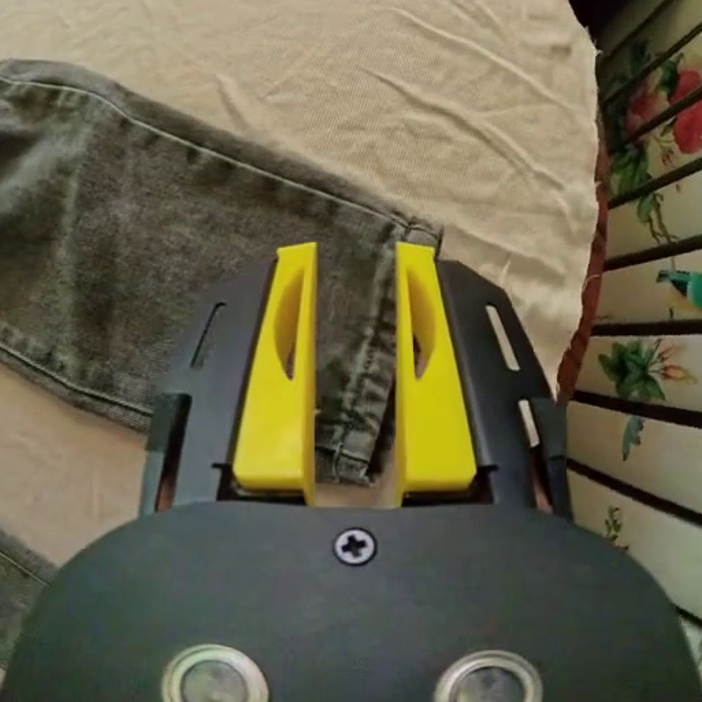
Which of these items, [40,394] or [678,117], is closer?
[40,394]

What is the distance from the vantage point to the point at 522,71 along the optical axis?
0.678 feet

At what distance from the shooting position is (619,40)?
20.10 inches

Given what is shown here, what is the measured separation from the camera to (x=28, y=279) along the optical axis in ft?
0.580

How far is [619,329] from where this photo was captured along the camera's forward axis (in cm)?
55.5

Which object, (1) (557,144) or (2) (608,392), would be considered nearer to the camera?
(1) (557,144)

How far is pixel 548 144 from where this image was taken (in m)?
0.212

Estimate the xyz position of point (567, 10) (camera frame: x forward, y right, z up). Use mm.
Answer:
(209, 194, 279)

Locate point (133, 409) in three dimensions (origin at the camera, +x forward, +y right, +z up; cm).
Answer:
(19.4, -11.8, -3.7)

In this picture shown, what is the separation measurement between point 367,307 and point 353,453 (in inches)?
3.02

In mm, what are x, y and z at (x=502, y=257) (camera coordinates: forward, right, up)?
(212, 91, 52)

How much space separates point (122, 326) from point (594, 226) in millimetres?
299

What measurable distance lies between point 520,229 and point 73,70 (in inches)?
12.27

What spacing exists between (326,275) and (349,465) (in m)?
0.101

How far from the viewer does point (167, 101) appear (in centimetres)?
18.1

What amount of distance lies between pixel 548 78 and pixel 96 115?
0.311 meters

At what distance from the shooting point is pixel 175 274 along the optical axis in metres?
0.190

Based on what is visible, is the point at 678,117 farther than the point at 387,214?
Yes

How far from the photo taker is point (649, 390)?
1.551ft

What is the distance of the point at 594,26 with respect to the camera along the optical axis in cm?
57.1
